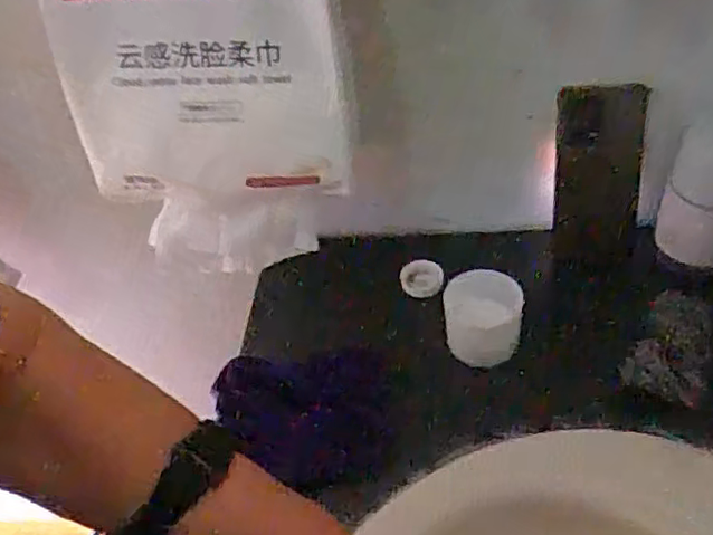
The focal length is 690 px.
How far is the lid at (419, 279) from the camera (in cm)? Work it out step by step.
Endpoints: (399, 279), (444, 279)
Real span ≈ 4.3 cm
Apparent span = 444 - 399 = 45 px
Distance = focal length * real span / apparent span = 690 * 4.3 / 45 = 65.9 cm
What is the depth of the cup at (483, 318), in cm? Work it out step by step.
Endpoints: (483, 269), (483, 367)
Real span ≈ 8.3 cm
Apparent span = 367 - 269 = 98 px
Distance = focal length * real span / apparent span = 690 * 8.3 / 98 = 58.4 cm
